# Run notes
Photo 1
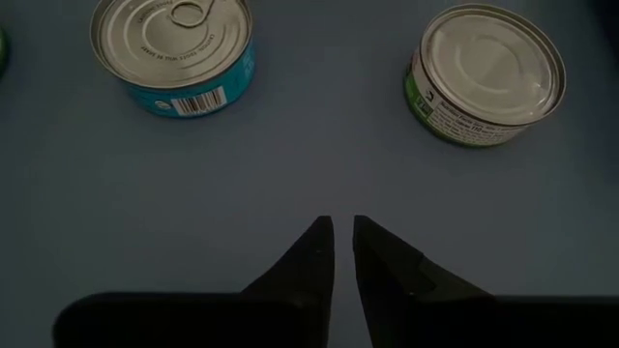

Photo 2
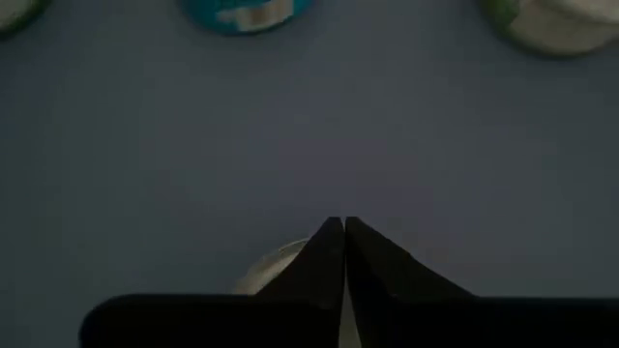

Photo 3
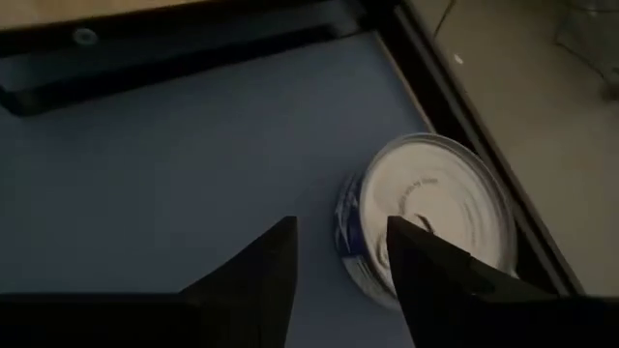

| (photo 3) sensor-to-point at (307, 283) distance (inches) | 6.0 |
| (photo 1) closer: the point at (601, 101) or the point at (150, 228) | point at (150, 228) |
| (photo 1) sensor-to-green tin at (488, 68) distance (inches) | 7.1 |
